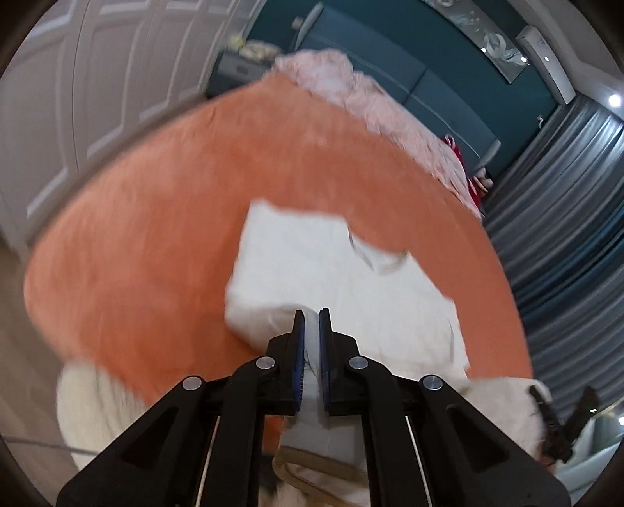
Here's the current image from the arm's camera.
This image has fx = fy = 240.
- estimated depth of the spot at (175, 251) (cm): 31.3
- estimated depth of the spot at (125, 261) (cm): 25.9
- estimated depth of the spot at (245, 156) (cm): 52.6
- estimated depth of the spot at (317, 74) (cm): 112.6
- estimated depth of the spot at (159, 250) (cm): 29.9
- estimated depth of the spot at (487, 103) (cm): 136.8
